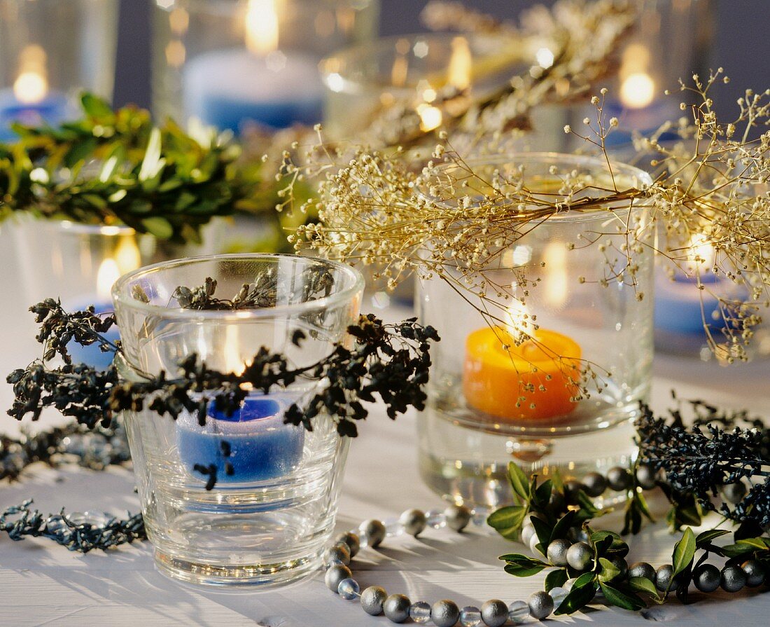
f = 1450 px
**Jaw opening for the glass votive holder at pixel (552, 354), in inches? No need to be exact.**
3in

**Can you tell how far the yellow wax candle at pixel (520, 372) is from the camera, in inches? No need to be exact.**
19in

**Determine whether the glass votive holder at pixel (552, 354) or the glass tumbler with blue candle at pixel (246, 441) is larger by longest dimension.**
The glass votive holder

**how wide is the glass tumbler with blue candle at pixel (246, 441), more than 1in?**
Yes

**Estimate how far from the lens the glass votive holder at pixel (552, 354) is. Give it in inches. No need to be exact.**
19in

